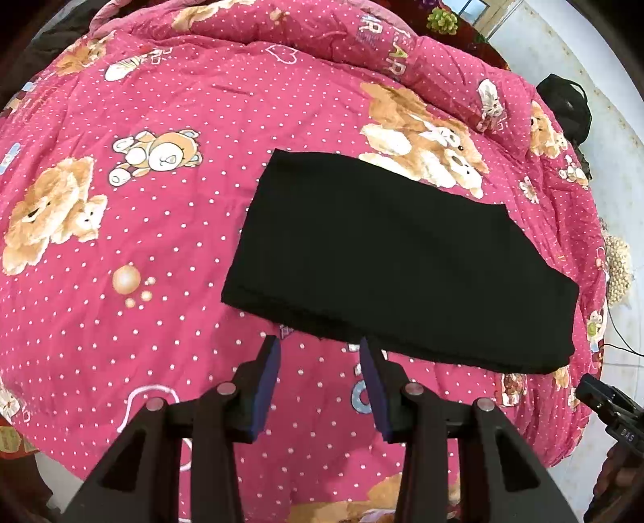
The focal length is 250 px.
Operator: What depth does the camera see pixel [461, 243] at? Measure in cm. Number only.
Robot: 24.4
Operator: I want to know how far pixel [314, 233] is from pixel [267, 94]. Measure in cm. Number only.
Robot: 19.7
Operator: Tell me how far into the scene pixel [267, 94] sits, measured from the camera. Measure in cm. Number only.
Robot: 23.5
